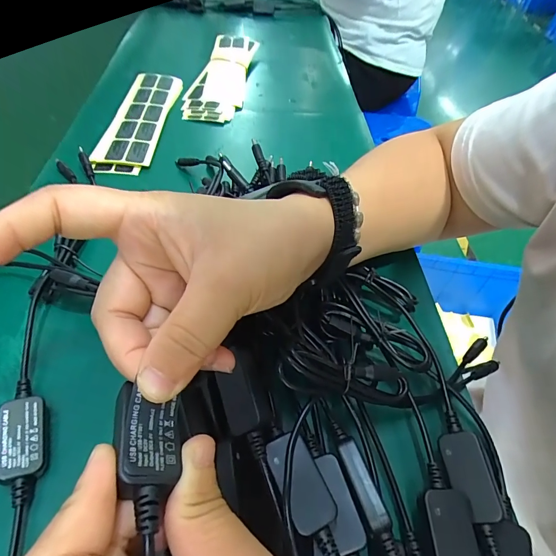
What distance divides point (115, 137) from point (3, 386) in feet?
0.892

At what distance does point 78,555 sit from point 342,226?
160mm

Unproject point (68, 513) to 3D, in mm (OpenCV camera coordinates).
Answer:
(-57, 64, 101)

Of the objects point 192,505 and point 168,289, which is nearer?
point 192,505

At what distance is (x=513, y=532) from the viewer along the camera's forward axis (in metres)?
0.184

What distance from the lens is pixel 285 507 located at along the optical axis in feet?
0.546

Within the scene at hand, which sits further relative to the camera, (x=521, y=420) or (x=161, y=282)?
(x=521, y=420)

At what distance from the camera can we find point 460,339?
43.37 inches

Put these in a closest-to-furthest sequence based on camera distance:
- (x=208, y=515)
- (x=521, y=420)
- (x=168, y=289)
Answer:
(x=208, y=515) → (x=168, y=289) → (x=521, y=420)

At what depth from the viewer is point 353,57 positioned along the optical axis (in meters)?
1.006

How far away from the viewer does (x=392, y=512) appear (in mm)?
185

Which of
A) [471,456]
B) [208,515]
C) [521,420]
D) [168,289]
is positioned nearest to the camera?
[208,515]

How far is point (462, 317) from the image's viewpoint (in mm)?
1125

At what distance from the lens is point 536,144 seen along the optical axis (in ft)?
0.701

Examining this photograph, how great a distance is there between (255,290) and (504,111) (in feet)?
0.705

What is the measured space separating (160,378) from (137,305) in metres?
0.037

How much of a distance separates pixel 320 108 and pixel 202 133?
0.161 m

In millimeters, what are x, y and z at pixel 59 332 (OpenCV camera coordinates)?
(-151, 38, 253)

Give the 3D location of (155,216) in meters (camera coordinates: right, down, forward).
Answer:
(-0.046, -0.023, 0.139)

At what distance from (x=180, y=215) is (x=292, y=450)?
0.125 metres

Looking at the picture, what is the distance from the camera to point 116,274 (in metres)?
0.151

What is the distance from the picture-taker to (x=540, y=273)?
0.228 meters

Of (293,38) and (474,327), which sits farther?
(474,327)
